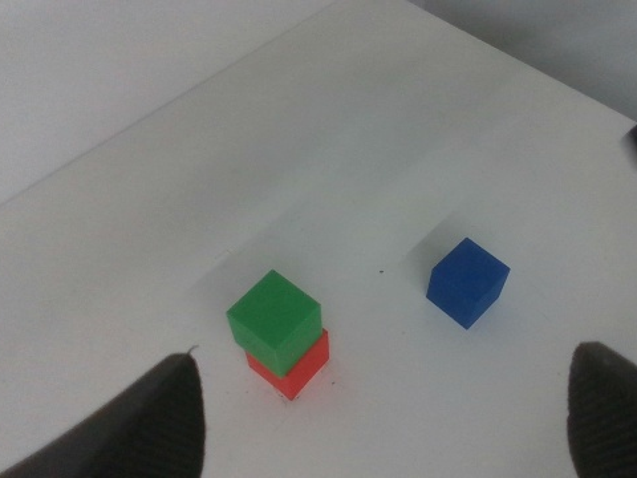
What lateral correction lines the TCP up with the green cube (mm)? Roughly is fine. 70 mm to the left
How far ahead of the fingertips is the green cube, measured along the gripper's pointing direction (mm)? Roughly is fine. 290 mm
